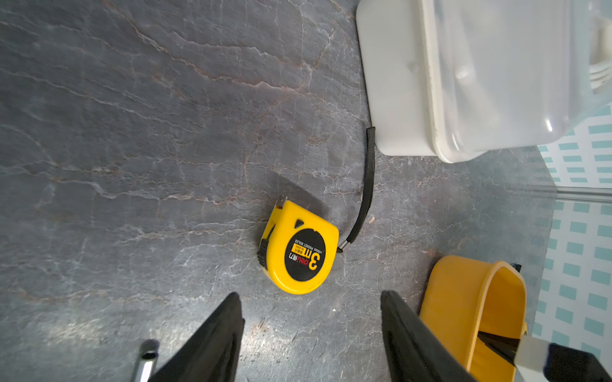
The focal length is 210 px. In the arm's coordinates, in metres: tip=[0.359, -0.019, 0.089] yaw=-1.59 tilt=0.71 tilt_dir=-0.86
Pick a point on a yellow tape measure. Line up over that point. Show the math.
Yellow tape measure: at (296, 253)
Going straight down, the gripper lands at: (266, 267)
Gap right in the image ≈ 0.021 m
Gap up in the image ≈ 0.005 m
Image right, in the arm's axes = (cos(yaw), sin(yaw)) = (cos(-1.59), sin(-1.59)) = (-0.019, -1.000)
Image up, in the arm's axes = (-sin(yaw), cos(yaw)) = (1.000, -0.019)
Move = gap right · image right + gap up · image up = 0.021 · (-0.019, -1.000) + 0.005 · (1.000, -0.019) = (0.005, -0.021) m
Goal = tip + move = (0.359, -0.019) + (0.005, -0.021) = (0.364, -0.040) m
Length of the move = √(0.005² + (-0.021)²) = 0.022 m
Lined up before moving (within 0.02 m)? 0.022 ≥ 0.02, so no
